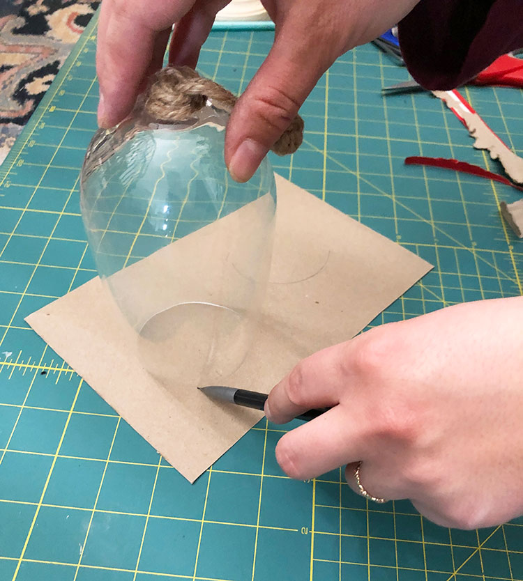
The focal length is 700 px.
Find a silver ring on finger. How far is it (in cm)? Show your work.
Pixel: (363, 489)
Opposite edges: (354, 470), (379, 504)
Apparent span = √((379 − 354)² + (504 − 470)²) = 42 px
Physical span ≈ 1.6 cm
Depth = focal length × physical span / apparent span = 700 × 1.6 / 42 = 26.7 cm
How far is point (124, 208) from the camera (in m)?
0.348
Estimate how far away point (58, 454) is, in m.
0.331
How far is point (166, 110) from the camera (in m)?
0.286
